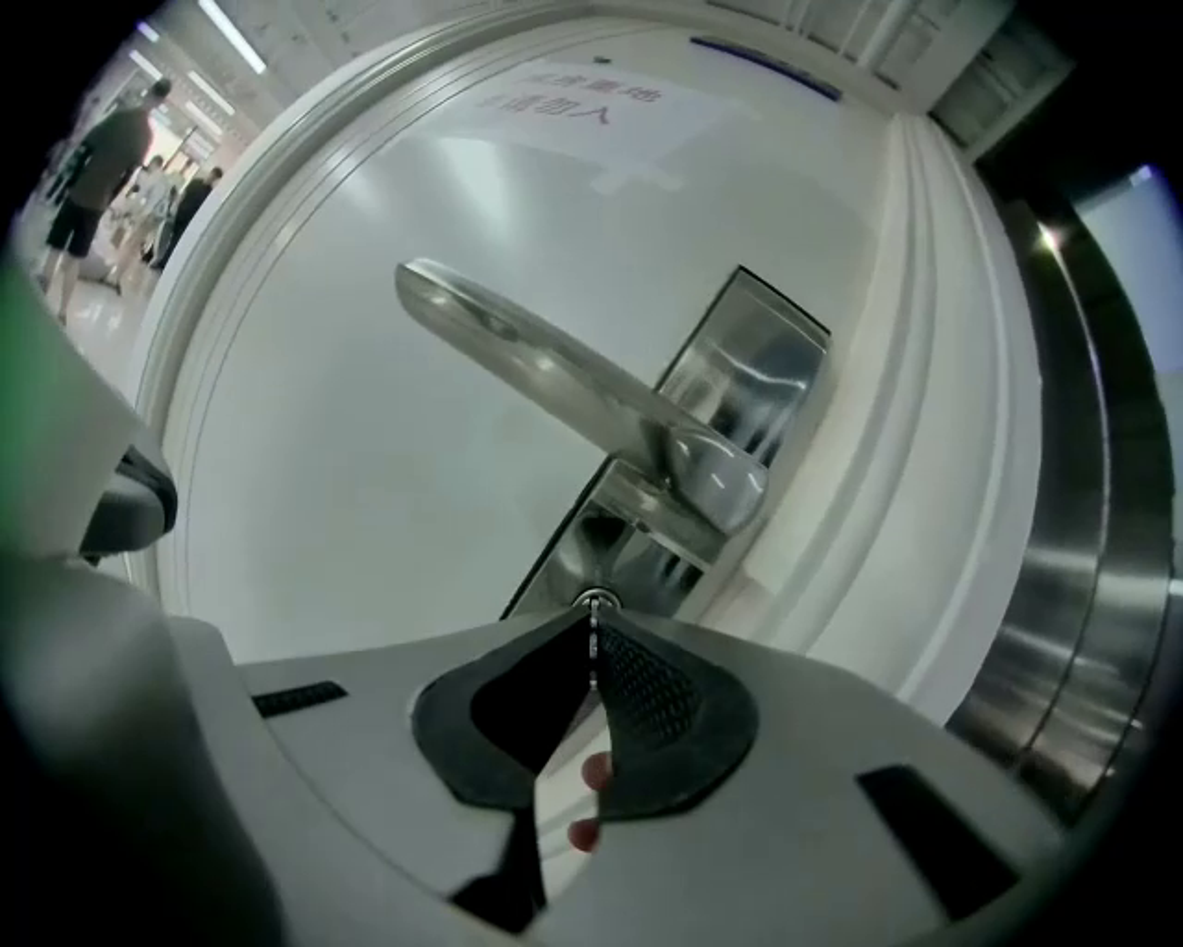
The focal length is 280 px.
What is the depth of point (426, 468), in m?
0.14
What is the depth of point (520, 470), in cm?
13.5
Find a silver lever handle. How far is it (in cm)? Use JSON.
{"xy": [688, 461], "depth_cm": 6.5}
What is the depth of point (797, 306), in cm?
12.7
